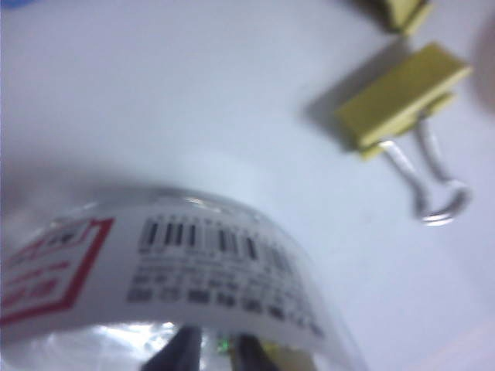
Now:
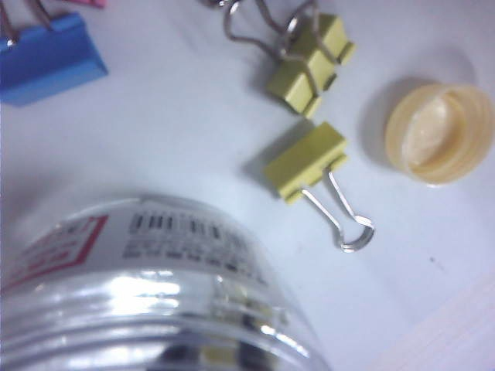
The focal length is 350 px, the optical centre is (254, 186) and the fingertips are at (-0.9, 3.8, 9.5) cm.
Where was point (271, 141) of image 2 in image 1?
[349, 71]
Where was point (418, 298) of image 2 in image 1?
out of view
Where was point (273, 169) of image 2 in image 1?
[347, 114]
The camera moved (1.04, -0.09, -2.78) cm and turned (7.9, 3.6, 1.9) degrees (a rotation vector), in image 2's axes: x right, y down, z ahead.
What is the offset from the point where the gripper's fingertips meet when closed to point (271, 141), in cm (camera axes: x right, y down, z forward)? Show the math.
Same point in image 1: (349, 71)
Lens distortion: small
With the camera's turn undone = (349, 71) rotated by (-7.9, -3.6, -1.9) degrees = (320, 121)
Disparity in x = 320 - 271 = 49 px
Pixels from centre = 320 - 254 = 66 px
Depth = (focal length · move right - pixels from centre · move ahead) / disparity = (350 · 1.04 - 66 · (-2.78)) / 49 = (364 - (-183.48)) / 49 = 547.48 / 49 = 11.2 cm
Right of the camera = (x - centre x) · depth / focal length = (271 - 254) · 11.2 / 350 = 0.5 cm
Down from the camera = (y - centre y) · depth / focal length = (141 - 186) · 11.2 / 350 = -1.4 cm
From the fingertips = (right, down, depth) - fingertips = (0.5, -1.4, 11.2) - (-0.9, 3.8, 9.5) = (1.4, -5.2, 1.7) cm
Is that point where the fingertips would close? no
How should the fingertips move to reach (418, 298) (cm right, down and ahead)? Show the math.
Same point in image 1: out of view, so can't triangulate
Depth by eye ≈ 14.6 cm
Right of the camera = (x - centre x) · depth / focal length = (418 - 254) · 14.6 / 350 = 6.8 cm
Down from the camera = (y - centre y) · depth / focal length = (298 - 186) · 14.6 / 350 = 4.7 cm
From the fingertips = (right, down, depth) - fingertips = (6.8, 4.7, 14.6) - (-0.9, 3.8, 9.5) = (7.7, 0.9, 5.1) cm
Is that point where the fingertips would close? no
